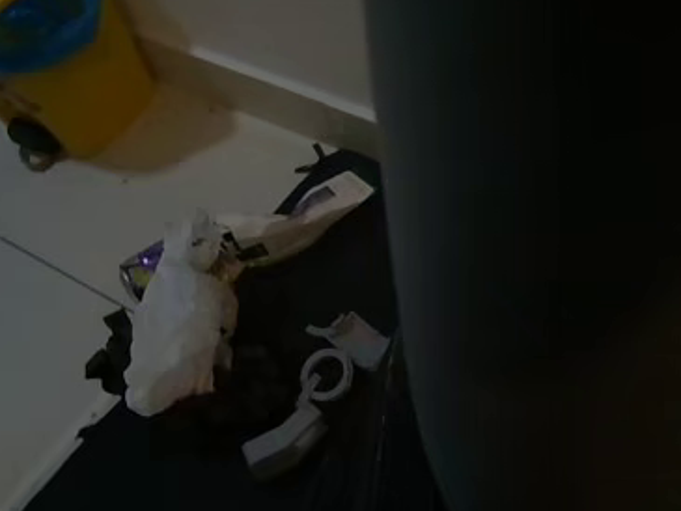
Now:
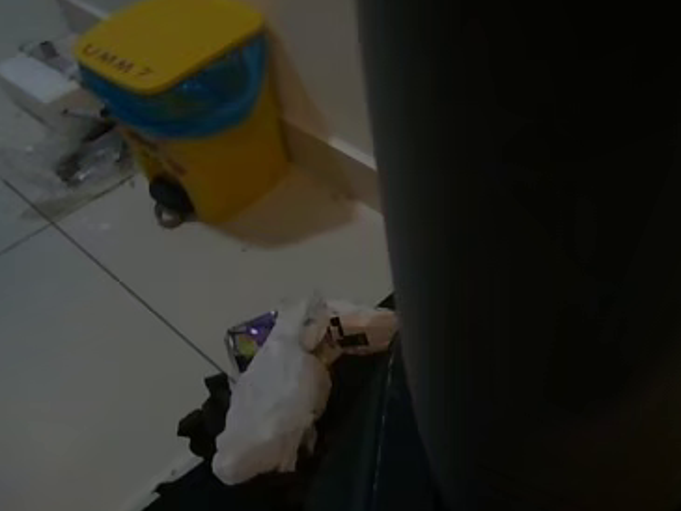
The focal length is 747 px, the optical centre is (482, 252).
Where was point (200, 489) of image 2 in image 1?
[124, 424]
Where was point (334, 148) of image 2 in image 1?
[199, 58]
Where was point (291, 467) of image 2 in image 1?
[210, 387]
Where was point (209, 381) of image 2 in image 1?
[109, 319]
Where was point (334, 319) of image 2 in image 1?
[227, 235]
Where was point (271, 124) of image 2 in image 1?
[123, 42]
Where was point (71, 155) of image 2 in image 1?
out of view
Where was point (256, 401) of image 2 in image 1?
[156, 329]
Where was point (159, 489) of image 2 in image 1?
[82, 434]
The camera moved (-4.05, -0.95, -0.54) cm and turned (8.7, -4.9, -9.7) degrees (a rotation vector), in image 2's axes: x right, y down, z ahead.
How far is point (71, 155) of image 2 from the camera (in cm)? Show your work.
In image 1: out of view, so can't triangulate
Depth by eye ≈ 95.5 cm
